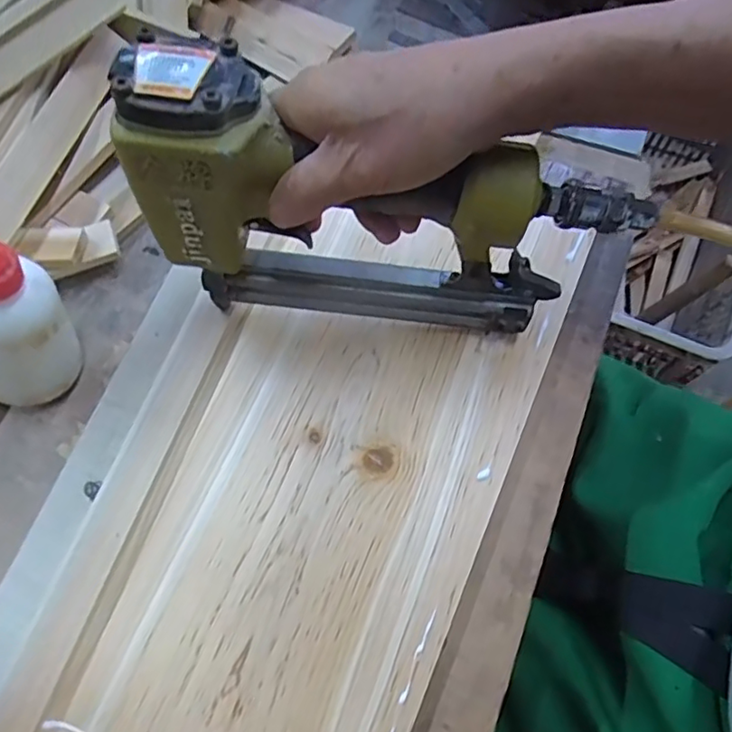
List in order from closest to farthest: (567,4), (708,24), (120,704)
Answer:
(708,24) → (120,704) → (567,4)

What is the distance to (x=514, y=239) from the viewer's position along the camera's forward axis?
0.293 metres

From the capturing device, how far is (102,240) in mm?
407

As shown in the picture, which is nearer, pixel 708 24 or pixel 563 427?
pixel 708 24

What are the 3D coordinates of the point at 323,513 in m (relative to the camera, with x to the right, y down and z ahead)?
(-0.026, 0.088, 0.349)

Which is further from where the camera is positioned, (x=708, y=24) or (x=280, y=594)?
(x=280, y=594)

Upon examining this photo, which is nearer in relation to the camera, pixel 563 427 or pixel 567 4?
pixel 563 427

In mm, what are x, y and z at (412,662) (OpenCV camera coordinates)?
(25, 161, 317)

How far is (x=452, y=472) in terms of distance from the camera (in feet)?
1.170

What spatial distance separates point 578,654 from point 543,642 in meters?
0.024

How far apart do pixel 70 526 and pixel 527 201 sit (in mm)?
309

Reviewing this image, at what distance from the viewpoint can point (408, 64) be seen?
0.235 m

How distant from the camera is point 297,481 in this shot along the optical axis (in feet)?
1.173

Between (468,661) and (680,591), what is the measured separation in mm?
152

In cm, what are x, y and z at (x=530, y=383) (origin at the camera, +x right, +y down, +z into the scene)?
(10.6, 1.1, 37.7)

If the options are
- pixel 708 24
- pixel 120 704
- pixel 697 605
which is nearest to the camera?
pixel 708 24

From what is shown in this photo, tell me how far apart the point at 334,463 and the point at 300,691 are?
0.125 m

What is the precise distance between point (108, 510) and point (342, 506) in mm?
138

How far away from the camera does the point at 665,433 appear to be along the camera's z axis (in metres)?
0.461

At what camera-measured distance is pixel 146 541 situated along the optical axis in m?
0.343

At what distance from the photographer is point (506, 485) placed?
0.357 meters

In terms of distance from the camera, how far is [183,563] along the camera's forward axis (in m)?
0.339

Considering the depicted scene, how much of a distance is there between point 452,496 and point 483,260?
140 mm
